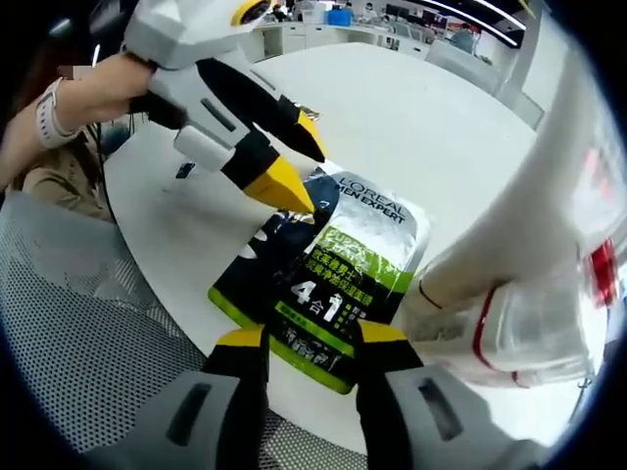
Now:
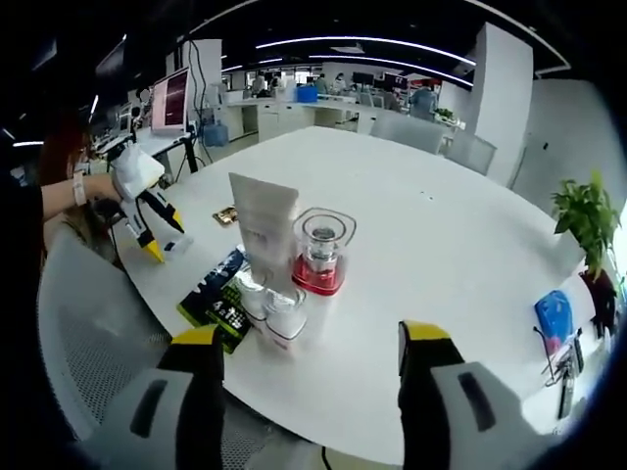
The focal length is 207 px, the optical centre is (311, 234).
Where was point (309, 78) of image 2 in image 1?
[334, 6]
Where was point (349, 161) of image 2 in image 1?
[422, 80]
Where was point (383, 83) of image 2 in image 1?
[418, 19]
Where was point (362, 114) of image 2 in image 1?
[404, 42]
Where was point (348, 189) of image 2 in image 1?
[440, 110]
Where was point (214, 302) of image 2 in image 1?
[295, 282]
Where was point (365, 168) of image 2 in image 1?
[444, 92]
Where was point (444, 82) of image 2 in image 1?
[483, 32]
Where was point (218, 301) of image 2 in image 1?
[306, 279]
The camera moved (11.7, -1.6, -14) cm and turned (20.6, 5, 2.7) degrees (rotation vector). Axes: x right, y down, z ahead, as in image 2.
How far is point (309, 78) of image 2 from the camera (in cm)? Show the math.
Match in image 1: (334, 6)
Lens distortion: too large to triangulate
Depth ≈ 458.7 cm
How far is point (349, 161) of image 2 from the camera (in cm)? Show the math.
Match in image 1: (422, 80)
Lens distortion: too large to triangulate
Depth ≈ 67.2 cm
